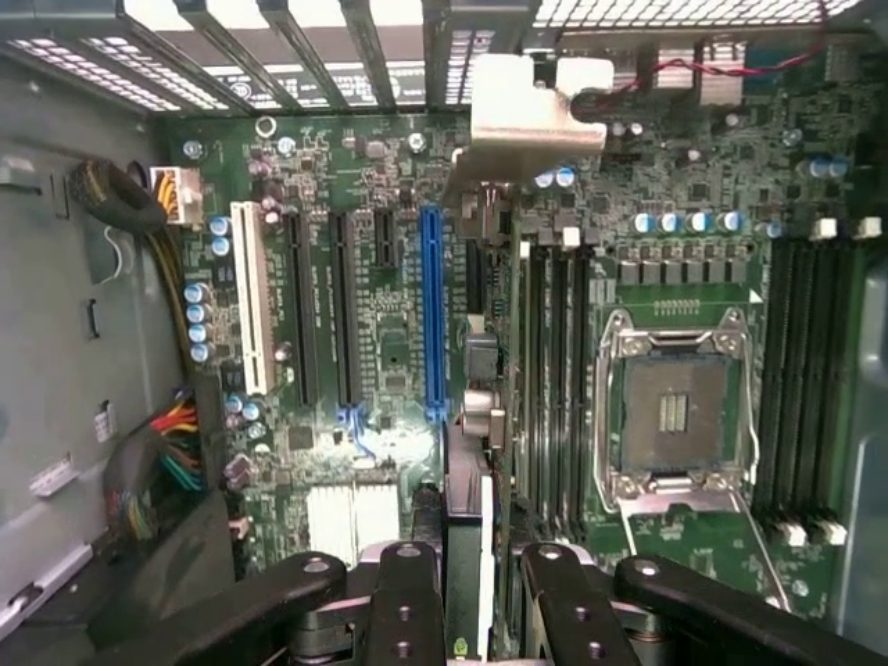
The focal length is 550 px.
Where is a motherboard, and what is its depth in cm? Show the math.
Location: (358, 326)
Edges: (193, 348), (845, 348)
Span in pixels = 845 − 193 = 652 px
Real span ≈ 30.9 cm
Depth = focal length × real span / span in pixels = 550 × 30.9 / 652 = 26.1 cm
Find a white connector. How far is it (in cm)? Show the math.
Location: (254, 311)
Edges: (245, 203), (261, 393)
Span in pixels = √((261 − 245)² + (393 − 203)²) = 191 px
Real span ≈ 8.4 cm
Depth = focal length × real span / span in pixels = 550 × 8.4 / 191 = 24.2 cm
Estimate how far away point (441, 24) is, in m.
0.145
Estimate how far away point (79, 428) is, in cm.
18.9
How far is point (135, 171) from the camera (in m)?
0.227
